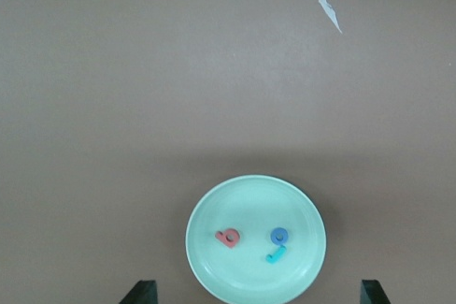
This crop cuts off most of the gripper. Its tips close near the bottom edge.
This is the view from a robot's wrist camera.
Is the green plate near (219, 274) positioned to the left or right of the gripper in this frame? left
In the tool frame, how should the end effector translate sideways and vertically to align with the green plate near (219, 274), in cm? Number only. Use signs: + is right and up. -8, -15
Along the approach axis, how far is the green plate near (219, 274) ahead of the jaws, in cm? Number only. 36
